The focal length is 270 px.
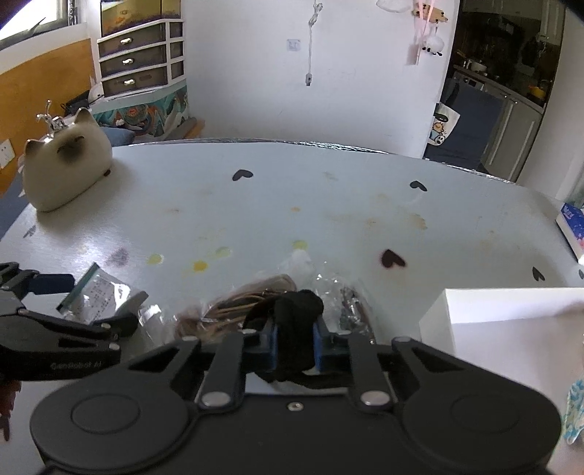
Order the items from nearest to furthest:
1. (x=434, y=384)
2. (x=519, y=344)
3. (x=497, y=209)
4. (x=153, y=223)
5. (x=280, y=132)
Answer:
(x=434, y=384), (x=519, y=344), (x=153, y=223), (x=497, y=209), (x=280, y=132)

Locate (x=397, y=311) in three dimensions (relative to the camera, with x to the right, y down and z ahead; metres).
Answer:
(0.089, 0.051, 0.227)

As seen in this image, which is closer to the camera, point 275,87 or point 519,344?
point 519,344

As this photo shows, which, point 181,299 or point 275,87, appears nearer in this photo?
point 181,299

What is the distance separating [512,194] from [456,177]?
0.470 feet

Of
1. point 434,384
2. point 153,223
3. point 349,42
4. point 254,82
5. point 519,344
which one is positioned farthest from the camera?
point 254,82

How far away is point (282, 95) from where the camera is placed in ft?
3.456

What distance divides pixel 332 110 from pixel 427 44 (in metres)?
0.541

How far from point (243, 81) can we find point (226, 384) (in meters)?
1.249

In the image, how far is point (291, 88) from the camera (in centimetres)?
102.8

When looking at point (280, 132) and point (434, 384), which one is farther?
point (280, 132)

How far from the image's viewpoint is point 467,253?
284 millimetres

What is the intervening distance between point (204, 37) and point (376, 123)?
87.4 centimetres

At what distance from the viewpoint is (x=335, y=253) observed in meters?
0.270

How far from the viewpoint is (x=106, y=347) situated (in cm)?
12.6

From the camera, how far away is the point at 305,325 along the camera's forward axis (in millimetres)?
123

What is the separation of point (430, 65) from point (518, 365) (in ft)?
3.981

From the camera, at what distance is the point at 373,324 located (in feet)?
0.713

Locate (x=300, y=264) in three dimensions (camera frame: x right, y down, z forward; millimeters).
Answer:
(2, 10, 258)

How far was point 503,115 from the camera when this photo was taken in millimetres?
1596

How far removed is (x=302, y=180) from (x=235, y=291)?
192mm

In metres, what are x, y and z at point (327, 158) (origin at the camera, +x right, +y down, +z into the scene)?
(0.046, -0.149, 0.406)

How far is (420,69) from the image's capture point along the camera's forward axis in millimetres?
893
